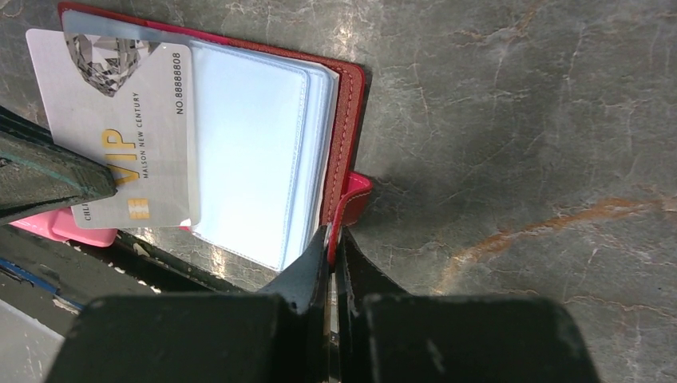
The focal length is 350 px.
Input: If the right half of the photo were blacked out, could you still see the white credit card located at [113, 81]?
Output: Yes.
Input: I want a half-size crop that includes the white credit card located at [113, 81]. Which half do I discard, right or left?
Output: Right.
